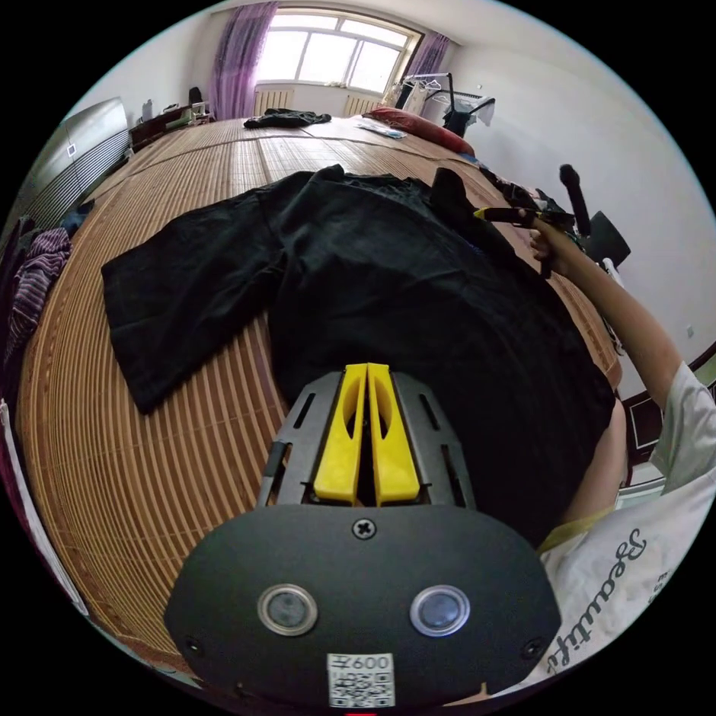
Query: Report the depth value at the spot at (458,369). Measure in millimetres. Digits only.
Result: 224
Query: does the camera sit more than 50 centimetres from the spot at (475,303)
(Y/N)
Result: N
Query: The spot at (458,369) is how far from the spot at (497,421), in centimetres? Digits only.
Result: 7.8
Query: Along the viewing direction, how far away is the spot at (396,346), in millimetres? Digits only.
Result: 216
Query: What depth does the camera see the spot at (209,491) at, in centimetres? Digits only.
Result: 12.6
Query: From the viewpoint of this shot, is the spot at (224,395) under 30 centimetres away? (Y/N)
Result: Y
